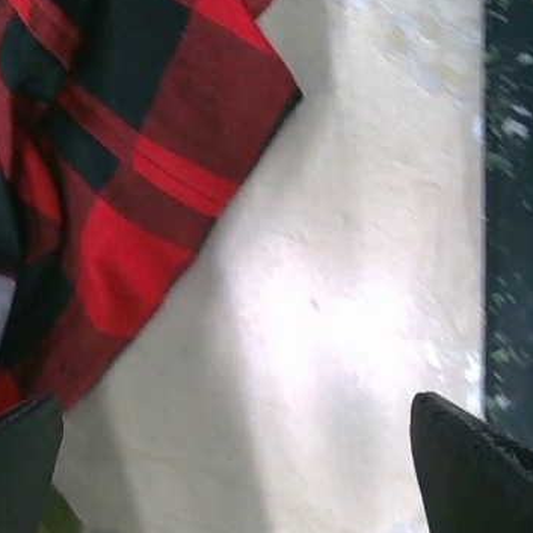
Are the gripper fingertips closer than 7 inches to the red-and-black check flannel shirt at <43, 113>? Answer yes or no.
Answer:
yes
